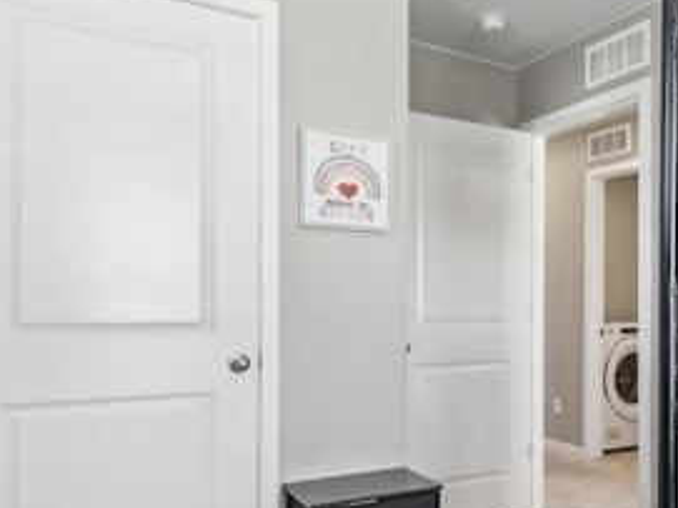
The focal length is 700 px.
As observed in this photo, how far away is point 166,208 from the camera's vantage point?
2.34 meters

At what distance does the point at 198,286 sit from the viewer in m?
2.35

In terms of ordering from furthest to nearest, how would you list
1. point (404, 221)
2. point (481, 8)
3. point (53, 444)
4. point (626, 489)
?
point (626, 489)
point (481, 8)
point (404, 221)
point (53, 444)

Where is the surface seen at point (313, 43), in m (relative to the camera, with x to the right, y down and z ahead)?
(-0.06, -0.73, 2.60)

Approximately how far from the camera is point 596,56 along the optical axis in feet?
10.6

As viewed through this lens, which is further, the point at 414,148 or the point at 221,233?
the point at 414,148

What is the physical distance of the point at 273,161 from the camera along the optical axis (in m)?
2.47

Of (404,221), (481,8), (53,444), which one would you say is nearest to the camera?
(53,444)

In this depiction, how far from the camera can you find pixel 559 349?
491 cm

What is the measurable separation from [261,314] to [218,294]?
0.15 meters

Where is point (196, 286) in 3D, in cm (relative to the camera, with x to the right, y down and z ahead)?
(-42, 11, 235)

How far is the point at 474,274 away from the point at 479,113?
2.97 feet

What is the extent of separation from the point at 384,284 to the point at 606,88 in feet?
4.89

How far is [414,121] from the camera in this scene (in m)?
3.37

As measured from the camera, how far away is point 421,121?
3.38 meters

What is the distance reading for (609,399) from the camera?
15.3 ft

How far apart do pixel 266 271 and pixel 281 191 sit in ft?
0.92

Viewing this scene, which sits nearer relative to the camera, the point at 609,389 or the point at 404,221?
the point at 404,221

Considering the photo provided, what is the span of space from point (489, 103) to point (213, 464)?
2402 mm

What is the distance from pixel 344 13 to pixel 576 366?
10.3ft

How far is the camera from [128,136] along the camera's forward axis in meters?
2.32

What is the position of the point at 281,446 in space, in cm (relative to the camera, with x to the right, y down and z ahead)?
(-18, 66, 244)
